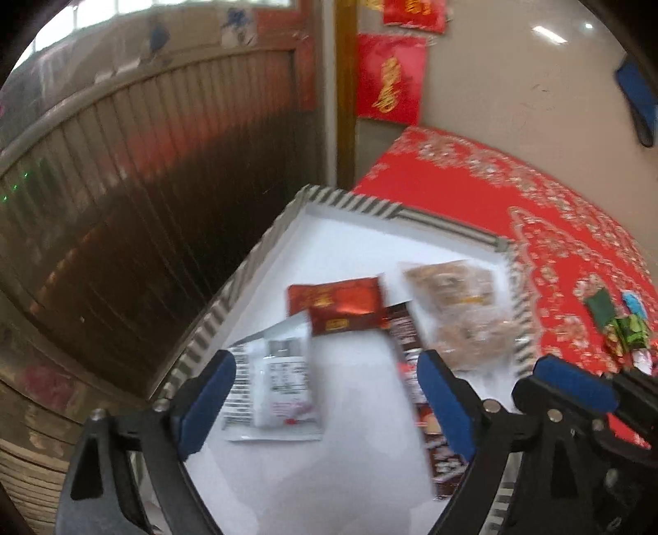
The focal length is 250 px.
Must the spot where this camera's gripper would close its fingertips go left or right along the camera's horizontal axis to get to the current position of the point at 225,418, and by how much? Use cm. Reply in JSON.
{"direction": "left", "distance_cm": 5.9}

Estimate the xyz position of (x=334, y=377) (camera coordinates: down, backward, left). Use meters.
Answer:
(0.065, -0.164, -0.007)

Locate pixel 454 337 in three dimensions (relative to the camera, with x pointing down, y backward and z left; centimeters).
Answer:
(3.7, -15.1, -8.7)

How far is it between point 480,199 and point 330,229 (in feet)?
0.80

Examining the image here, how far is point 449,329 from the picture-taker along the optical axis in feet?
0.51

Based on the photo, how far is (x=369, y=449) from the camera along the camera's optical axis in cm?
13.2

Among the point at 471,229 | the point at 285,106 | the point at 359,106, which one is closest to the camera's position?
the point at 471,229

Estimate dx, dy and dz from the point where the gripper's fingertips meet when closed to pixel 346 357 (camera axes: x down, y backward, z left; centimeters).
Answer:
(1.8, -4.2, -1.5)

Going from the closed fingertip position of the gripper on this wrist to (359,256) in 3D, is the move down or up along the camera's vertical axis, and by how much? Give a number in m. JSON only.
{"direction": "up", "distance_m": 0.059}

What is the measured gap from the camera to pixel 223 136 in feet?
1.08

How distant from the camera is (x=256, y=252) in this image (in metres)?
0.19

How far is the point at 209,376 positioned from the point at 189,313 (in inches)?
14.69

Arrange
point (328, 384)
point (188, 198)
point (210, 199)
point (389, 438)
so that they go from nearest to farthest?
point (389, 438) < point (328, 384) < point (188, 198) < point (210, 199)

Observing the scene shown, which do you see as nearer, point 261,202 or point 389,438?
point 389,438

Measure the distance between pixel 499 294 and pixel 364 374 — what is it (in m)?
0.15

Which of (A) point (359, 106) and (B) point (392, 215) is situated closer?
(B) point (392, 215)

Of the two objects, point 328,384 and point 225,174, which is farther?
point 225,174

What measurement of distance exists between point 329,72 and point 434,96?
10.76 inches

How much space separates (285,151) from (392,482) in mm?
577

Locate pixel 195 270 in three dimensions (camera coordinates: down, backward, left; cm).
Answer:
(-2.1, -39.0, 22.0)

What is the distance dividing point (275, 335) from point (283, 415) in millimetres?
51

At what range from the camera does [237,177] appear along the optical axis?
15.79 inches

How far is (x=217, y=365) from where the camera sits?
0.09 meters

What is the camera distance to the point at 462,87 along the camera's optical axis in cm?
41.6

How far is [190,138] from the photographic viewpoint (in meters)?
0.28

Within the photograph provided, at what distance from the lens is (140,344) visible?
30.6 cm

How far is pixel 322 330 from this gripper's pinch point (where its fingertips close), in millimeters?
45
